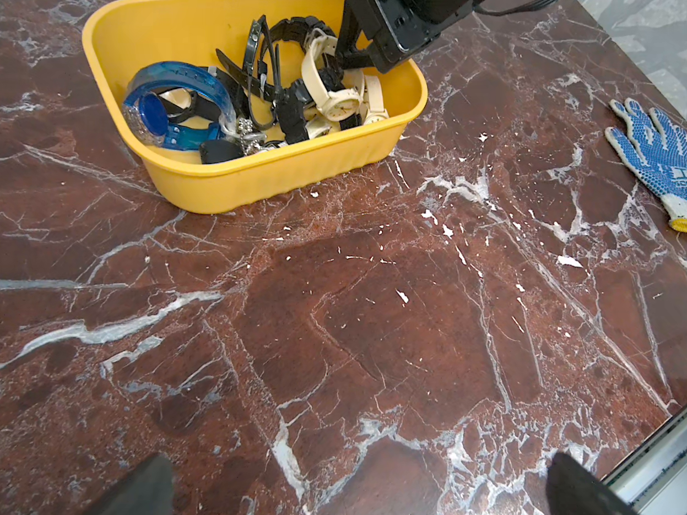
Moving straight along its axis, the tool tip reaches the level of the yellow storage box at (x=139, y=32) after 27.3 centimetres.
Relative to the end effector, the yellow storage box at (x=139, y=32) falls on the left.
